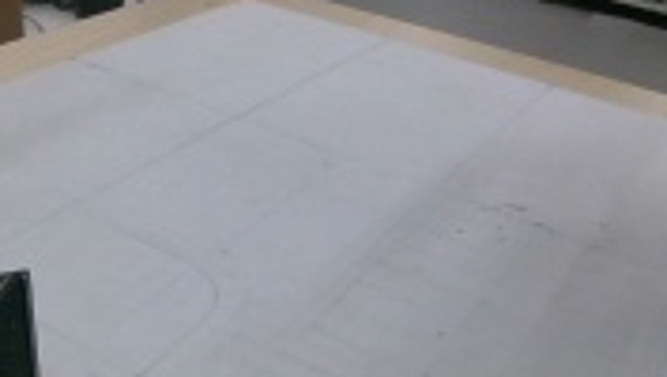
In this image, which is closer: the surface at [175, 50] or the surface at [178, 141]?
=> The surface at [178, 141], it seems.
Say the depth of the surface at [54, 363]. (in mm)
=> Looks like 278mm.
Tell me the distance from the camera to the surface at [540, 239]. (in mm)
=> Its depth is about 398mm.
Camera-wise, the surface at [24, 190] or the surface at [544, 186], which is closer?
=> The surface at [24, 190] is closer.
How far does the surface at [495, 303] lie from the point of view of this shot? (in mm)
=> I'd say 345mm.
I'm wondering how far the surface at [178, 141] is from the surface at [175, 50]. (in mm)
=> Around 134mm.
How long would a straight line from the surface at [544, 186] to the surface at [24, 190] be? (in mm)
=> Around 266mm, point to point.
